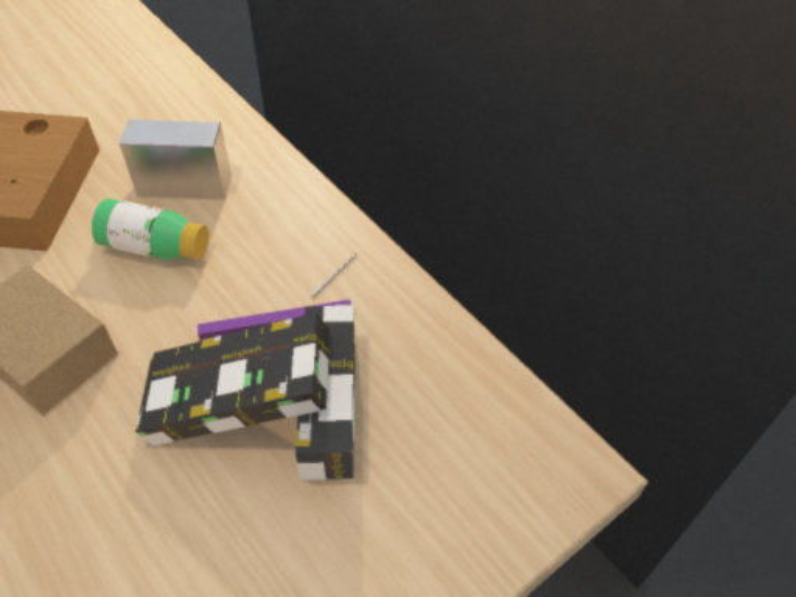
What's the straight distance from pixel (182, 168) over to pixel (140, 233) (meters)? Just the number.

0.081

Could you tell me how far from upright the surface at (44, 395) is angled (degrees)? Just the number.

0

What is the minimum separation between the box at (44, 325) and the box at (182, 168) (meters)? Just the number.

0.130

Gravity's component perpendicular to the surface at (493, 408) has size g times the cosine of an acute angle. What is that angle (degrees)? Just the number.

0

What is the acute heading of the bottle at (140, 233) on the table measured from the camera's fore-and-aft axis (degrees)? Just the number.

76

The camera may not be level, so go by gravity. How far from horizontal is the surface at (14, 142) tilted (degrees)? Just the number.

0

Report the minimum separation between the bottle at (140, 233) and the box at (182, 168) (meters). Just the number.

0.033

